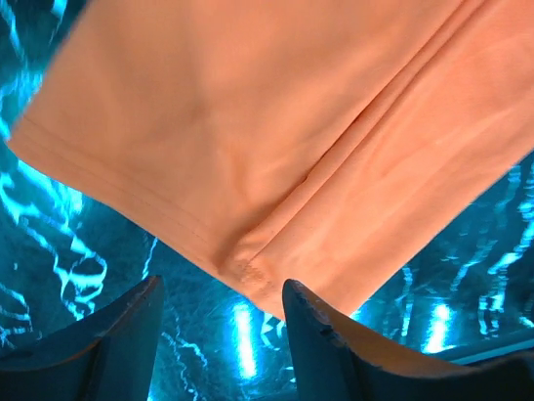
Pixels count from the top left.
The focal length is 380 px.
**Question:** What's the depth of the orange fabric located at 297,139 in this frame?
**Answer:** Roughly 18.5 centimeters

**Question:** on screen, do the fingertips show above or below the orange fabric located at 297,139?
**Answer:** Below

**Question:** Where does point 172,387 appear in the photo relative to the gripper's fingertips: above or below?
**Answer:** Below

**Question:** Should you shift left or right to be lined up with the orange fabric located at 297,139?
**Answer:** Right

